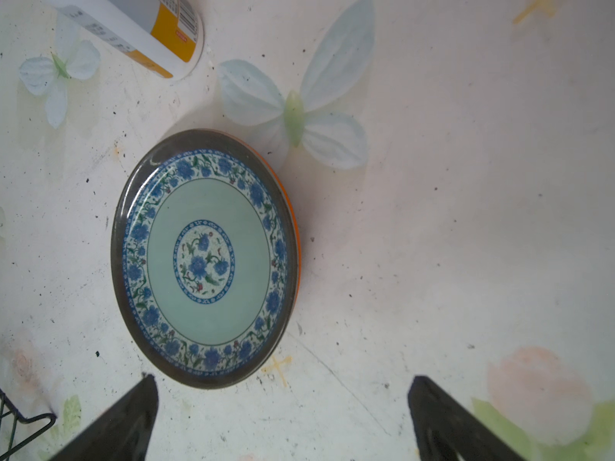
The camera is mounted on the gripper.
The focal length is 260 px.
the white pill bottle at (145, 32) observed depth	6 inches
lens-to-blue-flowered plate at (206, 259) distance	7 inches
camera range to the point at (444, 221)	6 inches
